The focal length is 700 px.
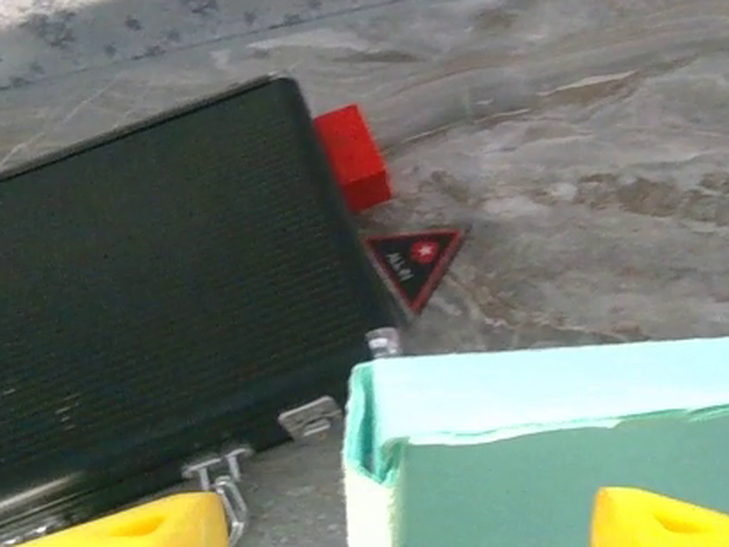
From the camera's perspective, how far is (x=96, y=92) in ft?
1.77

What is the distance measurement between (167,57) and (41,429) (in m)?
0.33

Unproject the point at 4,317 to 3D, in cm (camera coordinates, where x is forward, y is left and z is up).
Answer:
(35.8, 18.3, -2.2)

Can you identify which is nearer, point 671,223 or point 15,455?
point 15,455

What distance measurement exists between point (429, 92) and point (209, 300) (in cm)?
22.6

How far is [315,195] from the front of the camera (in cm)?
36.2

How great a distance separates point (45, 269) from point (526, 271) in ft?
0.85

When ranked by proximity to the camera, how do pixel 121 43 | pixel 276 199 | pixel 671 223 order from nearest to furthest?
pixel 276 199 → pixel 671 223 → pixel 121 43

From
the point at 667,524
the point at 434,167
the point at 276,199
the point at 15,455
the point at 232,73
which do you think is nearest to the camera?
the point at 667,524

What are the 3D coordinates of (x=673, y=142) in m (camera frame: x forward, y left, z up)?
(0.419, -0.191, 0.081)

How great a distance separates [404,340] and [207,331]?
11.0 centimetres

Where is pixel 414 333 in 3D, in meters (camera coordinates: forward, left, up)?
(0.385, -0.028, -0.033)

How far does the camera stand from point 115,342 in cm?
33.9

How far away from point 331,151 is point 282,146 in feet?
0.16

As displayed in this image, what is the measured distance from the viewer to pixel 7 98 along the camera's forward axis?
1.791 ft

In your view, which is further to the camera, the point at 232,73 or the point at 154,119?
the point at 232,73

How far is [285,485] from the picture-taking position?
13.98 inches

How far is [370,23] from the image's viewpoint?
0.52 metres

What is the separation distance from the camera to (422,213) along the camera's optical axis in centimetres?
42.5

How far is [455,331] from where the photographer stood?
38.1cm

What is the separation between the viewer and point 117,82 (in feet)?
1.77

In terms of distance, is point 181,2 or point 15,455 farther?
point 181,2

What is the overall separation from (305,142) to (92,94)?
0.801ft
